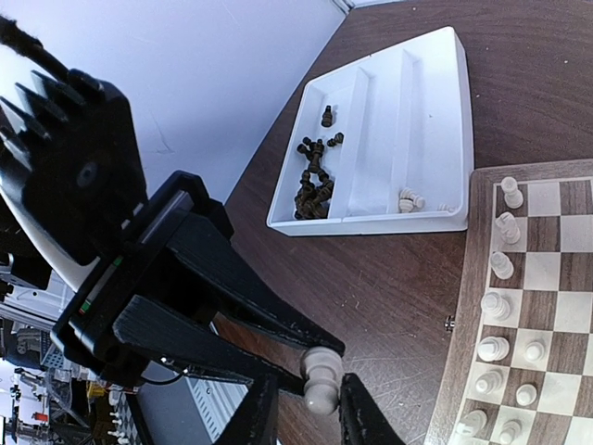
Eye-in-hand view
**What left/right and up/down correction puts the white tray at x=400, y=102 dead ahead of the jaws? I need it in cm. Digits only. Positive means right and up.**
[12.4, 7.6]

**Along the gripper's forward direction, how far do the fingertips have left to the board at x=548, y=291? I need it in cm. Digits only.**
8.5

**Is the gripper going to be short of the white tray at x=400, y=102 even after moving 16 cm in the direction it points? (yes/no)**
Yes.

**how far is the board at x=548, y=291 off the gripper centerline, left or right? I need it in cm. Digits only. Count right as positive.**
18.7

